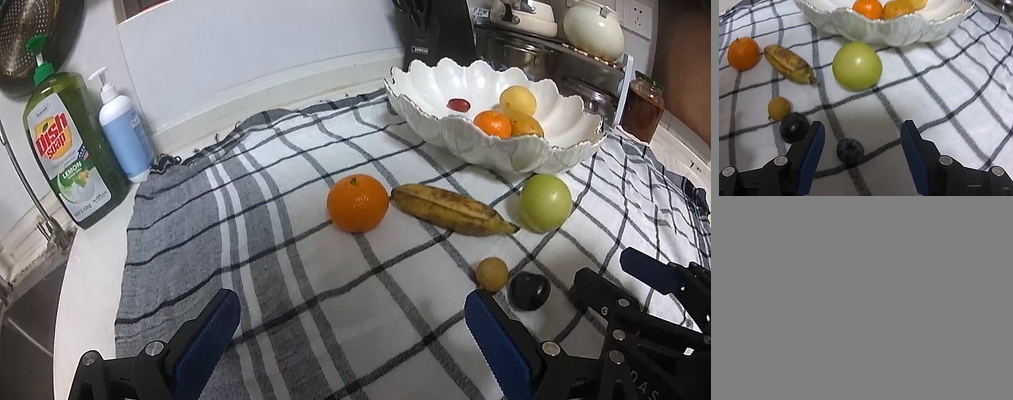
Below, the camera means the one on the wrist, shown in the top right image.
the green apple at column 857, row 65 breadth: 0.046 m
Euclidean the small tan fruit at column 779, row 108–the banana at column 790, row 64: 0.052 m
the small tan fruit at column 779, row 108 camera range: 0.156 m
